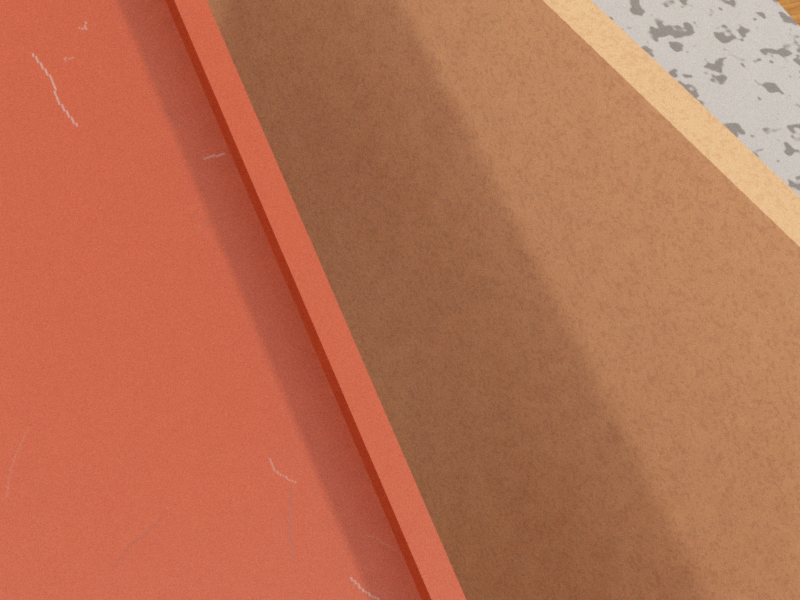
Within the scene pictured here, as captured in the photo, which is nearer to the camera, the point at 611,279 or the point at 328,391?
the point at 328,391

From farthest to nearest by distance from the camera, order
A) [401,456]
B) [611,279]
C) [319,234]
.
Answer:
[319,234] → [611,279] → [401,456]

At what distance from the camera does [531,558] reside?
272 mm

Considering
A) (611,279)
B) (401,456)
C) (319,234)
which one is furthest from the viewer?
(319,234)

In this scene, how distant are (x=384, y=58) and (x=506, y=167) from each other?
1.16 inches

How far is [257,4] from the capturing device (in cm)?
27.6

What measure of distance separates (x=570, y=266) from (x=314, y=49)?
6.3cm

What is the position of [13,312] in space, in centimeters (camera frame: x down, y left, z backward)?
(0.1, 4.4, -18.5)

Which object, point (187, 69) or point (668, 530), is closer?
point (187, 69)

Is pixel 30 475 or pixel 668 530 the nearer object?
pixel 30 475

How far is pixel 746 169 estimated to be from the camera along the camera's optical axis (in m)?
0.20

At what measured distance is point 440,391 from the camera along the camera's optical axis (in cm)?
27.5

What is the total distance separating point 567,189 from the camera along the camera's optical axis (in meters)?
0.23

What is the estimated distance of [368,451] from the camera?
177 millimetres

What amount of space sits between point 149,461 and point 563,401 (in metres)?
0.08

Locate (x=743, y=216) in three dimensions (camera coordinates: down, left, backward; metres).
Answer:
(-0.010, -0.043, -0.202)

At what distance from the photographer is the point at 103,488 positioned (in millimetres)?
181

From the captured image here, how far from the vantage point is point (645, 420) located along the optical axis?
9.16 inches

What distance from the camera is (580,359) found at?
240 mm

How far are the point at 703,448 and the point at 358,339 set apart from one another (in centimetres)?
8.4

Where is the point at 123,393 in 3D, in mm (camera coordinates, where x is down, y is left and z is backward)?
(11, 31, -184)

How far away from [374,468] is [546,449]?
0.08 metres

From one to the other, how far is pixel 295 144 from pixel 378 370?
43 mm
